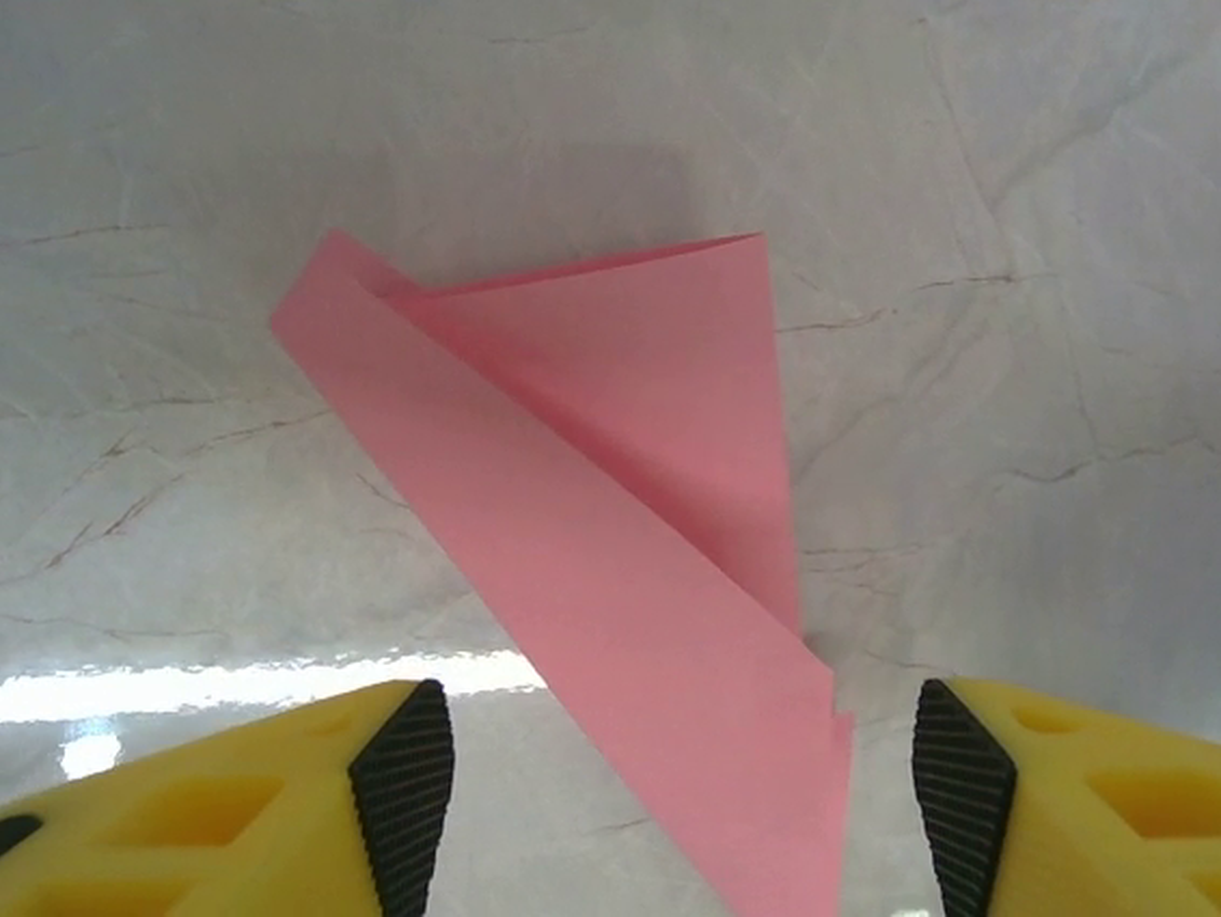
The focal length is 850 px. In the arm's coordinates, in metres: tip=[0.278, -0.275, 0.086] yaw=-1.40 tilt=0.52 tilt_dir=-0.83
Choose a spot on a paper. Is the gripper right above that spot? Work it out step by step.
Paper: pixel (572, 421)
Going straight down, the gripper lands at: (515, 537)
Gap right in the picture: about 0.012 m
Gap up in the picture: about 0.020 m
Picture right, in the arm's axes = (cos(yaw), sin(yaw)) = (cos(-1.40), sin(-1.40)) = (0.170, -0.985)
Picture up, in the arm's axes = (-sin(yaw), cos(yaw)) = (0.985, 0.170)
Move = gap right * picture right + gap up * picture up = 0.012 * (0.170, -0.985) + 0.020 * (0.985, 0.170) = (0.022, -0.008) m
Target = tip + move = (0.278, -0.275) + (0.022, -0.008) = (0.300, -0.283) m
Length of the move = sqrt(0.022^2 + (-0.008)^2) = 0.023 m
Lined up (within 0.02 m)? 0.023 >= 0.02, so no
